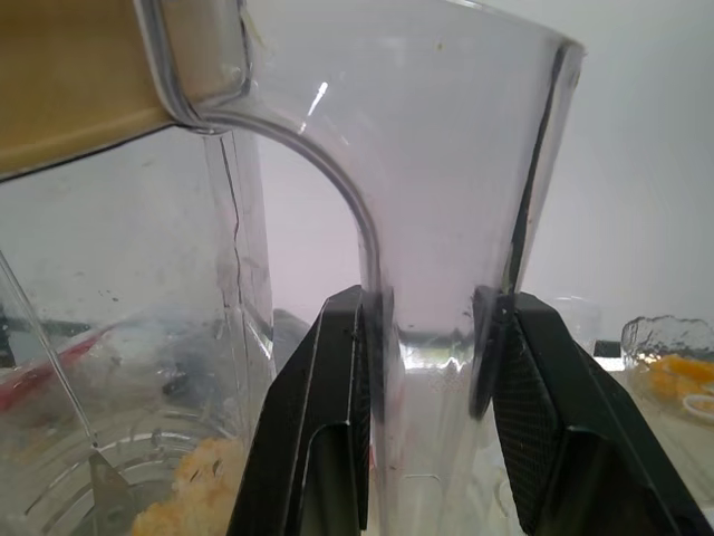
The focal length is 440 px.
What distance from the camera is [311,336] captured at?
74mm

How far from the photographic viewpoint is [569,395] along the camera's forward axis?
6.3cm

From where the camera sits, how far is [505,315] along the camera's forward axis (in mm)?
76

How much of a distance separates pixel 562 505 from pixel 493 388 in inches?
0.93

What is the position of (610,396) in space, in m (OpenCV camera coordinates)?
(0.039, 0.019, 0.065)

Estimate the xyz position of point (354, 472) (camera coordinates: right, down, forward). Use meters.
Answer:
(0.000, 0.032, 0.069)

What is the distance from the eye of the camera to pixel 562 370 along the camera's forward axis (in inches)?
2.63

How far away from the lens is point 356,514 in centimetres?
7.0

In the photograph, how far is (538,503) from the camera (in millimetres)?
64

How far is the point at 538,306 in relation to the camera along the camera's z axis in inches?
3.08

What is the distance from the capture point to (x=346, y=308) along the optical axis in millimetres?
77

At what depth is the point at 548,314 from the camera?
7.6cm

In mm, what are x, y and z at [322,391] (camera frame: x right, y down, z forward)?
(-4, 18, 66)
